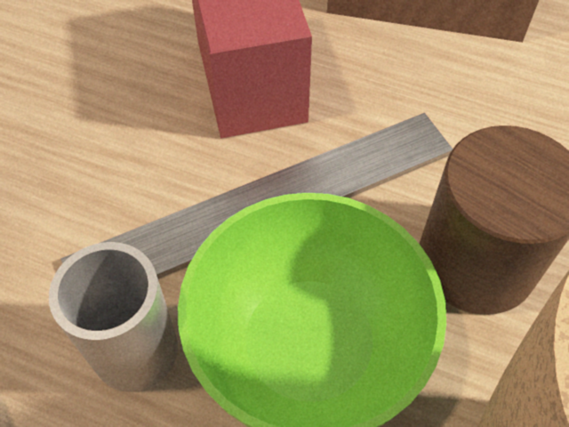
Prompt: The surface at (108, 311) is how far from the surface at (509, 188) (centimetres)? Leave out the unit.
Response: 16.0

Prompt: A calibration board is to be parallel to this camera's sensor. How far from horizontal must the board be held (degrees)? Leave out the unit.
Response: 32

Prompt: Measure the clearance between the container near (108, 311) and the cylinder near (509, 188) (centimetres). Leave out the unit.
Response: 10.6

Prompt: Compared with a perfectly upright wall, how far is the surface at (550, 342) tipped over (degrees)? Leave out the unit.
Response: 0

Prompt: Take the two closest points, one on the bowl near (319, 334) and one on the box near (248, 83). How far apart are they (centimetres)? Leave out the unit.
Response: 6.3

